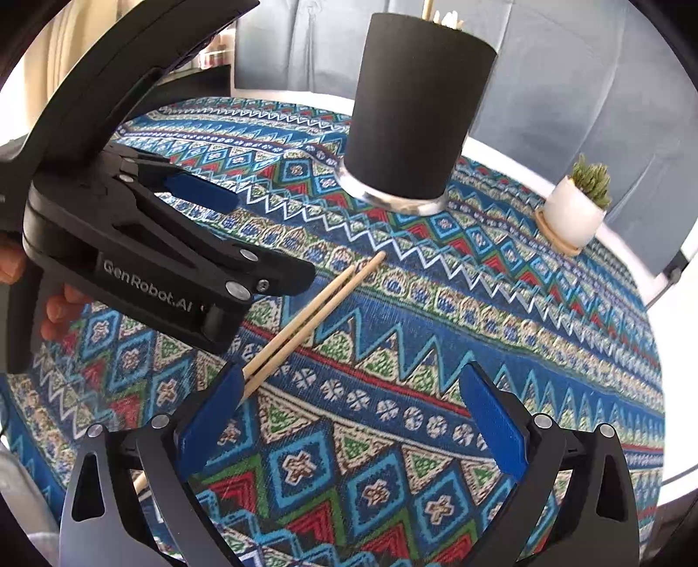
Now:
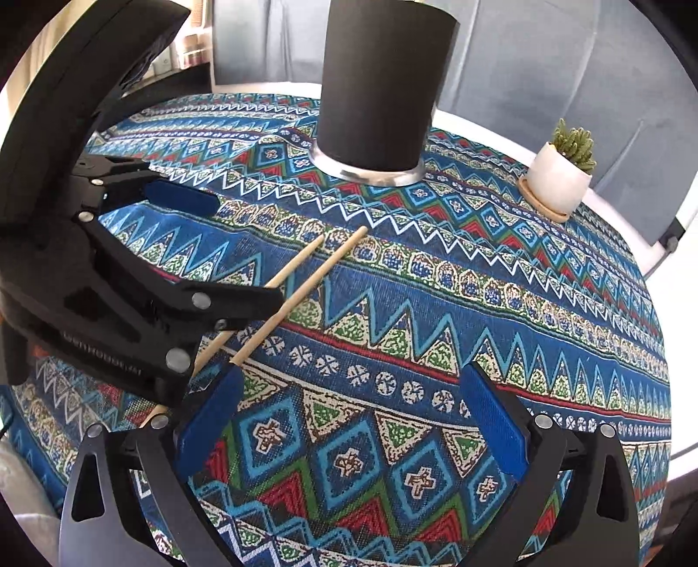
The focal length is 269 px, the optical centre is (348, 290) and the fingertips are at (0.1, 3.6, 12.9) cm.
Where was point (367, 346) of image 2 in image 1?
[396, 382]
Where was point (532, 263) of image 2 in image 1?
[546, 299]
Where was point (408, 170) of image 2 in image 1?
[433, 199]
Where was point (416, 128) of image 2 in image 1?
[446, 159]
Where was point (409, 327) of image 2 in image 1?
[436, 364]
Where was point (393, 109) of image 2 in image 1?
[426, 137]
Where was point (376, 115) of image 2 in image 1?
[409, 142]
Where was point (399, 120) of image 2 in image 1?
[431, 149]
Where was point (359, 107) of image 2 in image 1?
[390, 131]
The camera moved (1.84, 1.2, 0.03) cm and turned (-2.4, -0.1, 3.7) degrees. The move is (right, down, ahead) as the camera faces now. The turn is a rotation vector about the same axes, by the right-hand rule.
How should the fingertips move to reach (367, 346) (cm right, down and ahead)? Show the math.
Same point in image 1: (396, 382)
Lens distortion: too large to triangulate
Depth ~ 13.4 cm
Right of the camera = (x - centre x) * depth / focal length = (367 - 348) * 13.4 / 269 = 0.9 cm
Down from the camera = (y - centre y) * depth / focal length = (346 - 290) * 13.4 / 269 = 2.8 cm
From the fingertips = (right, down, depth) - fingertips = (0.9, 2.8, 13.4) - (0.1, 3.6, 12.9) = (0.8, -0.8, 0.5) cm
If I closed now, would that point be between the fingertips? maybe
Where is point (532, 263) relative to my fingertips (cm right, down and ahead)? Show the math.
Same point in image 1: (546, 299)
Lens distortion: too large to triangulate
Depth ~ 18.7 cm
Right of the camera ~ 15.5 cm
Down from the camera ~ -2.3 cm
From the fingertips = (right, down, depth) - fingertips = (15.5, -2.3, 18.7) - (0.1, 3.6, 12.9) = (15.4, -5.9, 5.8) cm
If I closed now, would that point be between the fingertips? no
